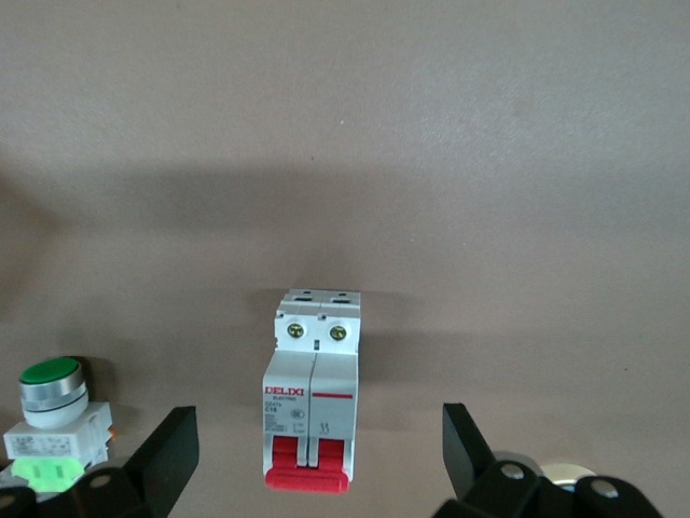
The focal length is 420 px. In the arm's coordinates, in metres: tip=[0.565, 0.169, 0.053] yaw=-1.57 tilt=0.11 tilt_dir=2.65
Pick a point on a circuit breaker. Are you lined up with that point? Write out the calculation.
Circuit breaker: pixel (313, 405)
Spot straight below the gripper: (319, 412)
Error right in the image ≈ -0.002 m
Error up in the image ≈ 0.005 m
Image right, in the arm's axes = (cos(yaw), sin(yaw)) = (cos(-1.57), sin(-1.57)) = (0.001, -1.000)
Image up, in the arm's axes = (-sin(yaw), cos(yaw)) = (1.000, 0.001)
Move = error right * image right + error up * image up = -0.002 * (0.001, -1.000) + 0.005 * (1.000, 0.001) = (0.005, 0.002) m
Goal = tip + move = (0.565, 0.169) + (0.005, 0.002) = (0.570, 0.171) m
Distance to move = sqrt(0.005^2 + 0.002^2) = 0.005 m
Lined up (within 0.02 m)? 0.005 < 0.02, so yes
